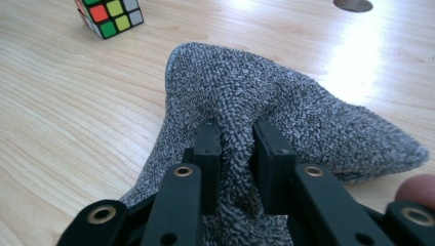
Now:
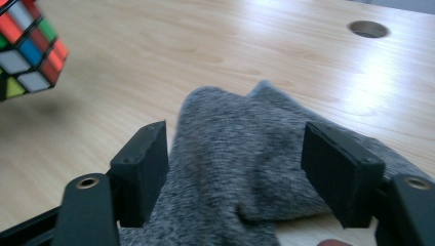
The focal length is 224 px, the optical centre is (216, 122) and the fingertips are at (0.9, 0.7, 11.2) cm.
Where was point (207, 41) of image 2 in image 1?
[191, 19]
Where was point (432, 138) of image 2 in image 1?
[419, 105]
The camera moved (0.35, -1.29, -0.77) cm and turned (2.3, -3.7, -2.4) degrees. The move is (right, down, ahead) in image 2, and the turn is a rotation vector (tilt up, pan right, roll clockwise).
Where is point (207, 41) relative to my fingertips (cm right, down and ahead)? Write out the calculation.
Same point in image 1: (191, 19)
Lens distortion: small
With the camera's turn undone = (191, 19) rotated by (-2.3, 3.7, 2.4) degrees = (210, 29)
Shift in y = 29 - 41 = -12 px
Pixels from centre = 29 - 122 = -93 px
Depth = (focal length · move down - pixels from centre · move ahead) / shift = (224 · (-1.29) - (-93) · (-0.77)) / (-12) = (-288.96 - 71.61) / (-12) = -360.57 / (-12) = 30.0 cm
Right of the camera = (x - centre x) · depth / focal length = (207 - 216) · 30.0 / 224 = -1.2 cm
Down from the camera = (y - centre y) · depth / focal length = (41 - 122) · 30.0 / 224 = -10.8 cm
From the fingertips = (right, down, depth) - fingertips = (-1.2, -10.8, 30.0) - (0.9, 0.7, 11.2) = (-2.1, -11.5, 18.8) cm
If I closed now, would that point be between the fingertips? no
